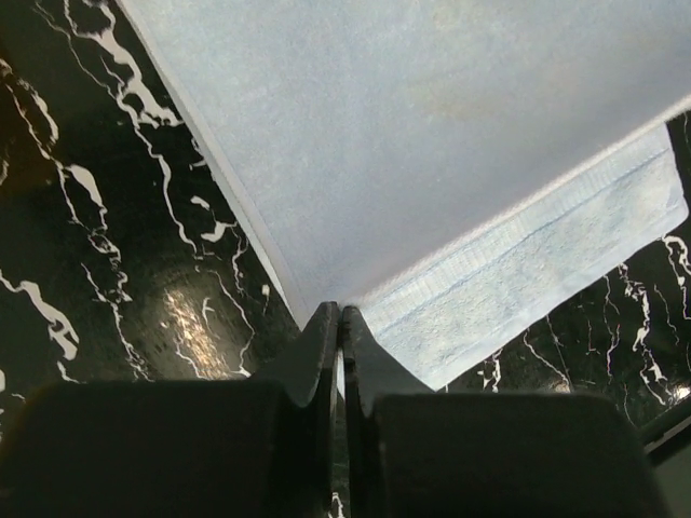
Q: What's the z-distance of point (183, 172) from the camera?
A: about 0.255m
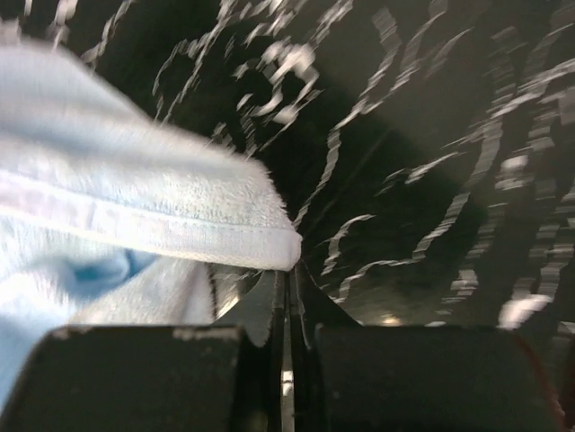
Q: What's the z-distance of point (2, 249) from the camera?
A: about 0.145m
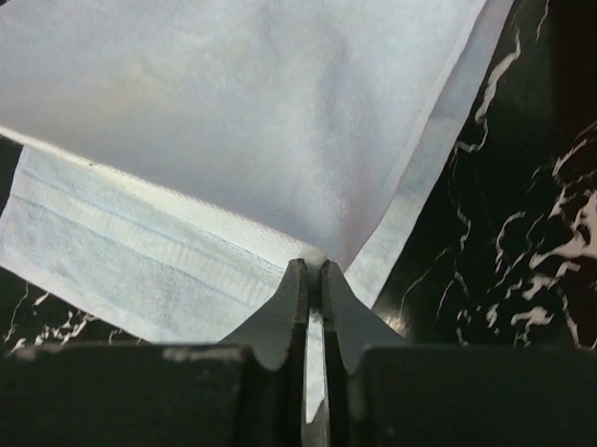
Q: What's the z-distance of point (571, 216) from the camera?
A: about 0.255m
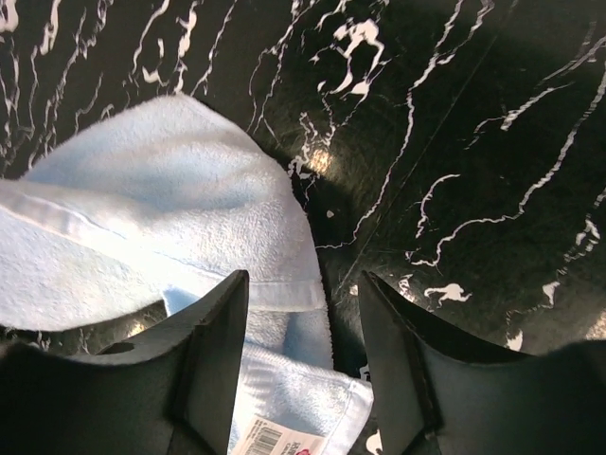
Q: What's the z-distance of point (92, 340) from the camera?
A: about 0.318m
